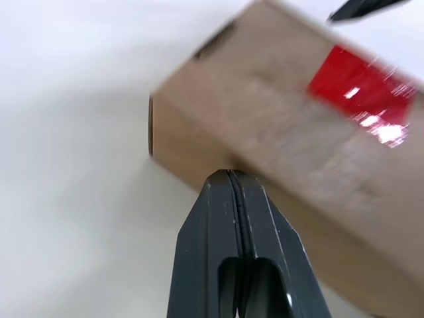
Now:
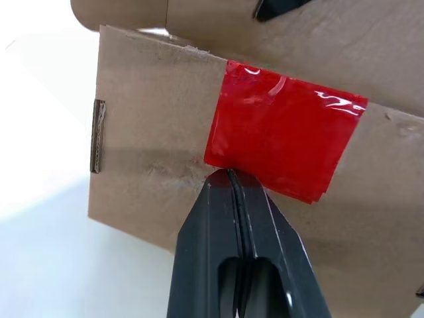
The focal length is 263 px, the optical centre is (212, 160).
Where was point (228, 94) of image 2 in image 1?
moved
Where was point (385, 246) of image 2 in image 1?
out of view
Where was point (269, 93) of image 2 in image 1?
moved
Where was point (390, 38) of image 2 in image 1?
out of view
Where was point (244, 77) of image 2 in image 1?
moved
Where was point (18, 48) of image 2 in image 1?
out of view
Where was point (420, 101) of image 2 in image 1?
out of view
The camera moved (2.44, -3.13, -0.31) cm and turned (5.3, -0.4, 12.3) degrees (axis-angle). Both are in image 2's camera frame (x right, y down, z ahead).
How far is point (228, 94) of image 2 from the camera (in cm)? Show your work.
Match in image 1: it moved, so can't triangulate
Estimated depth ≈ 8.7 cm
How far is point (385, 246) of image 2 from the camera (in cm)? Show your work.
Match in image 1: out of view, so can't triangulate
Estimated depth ≈ 9.3 cm
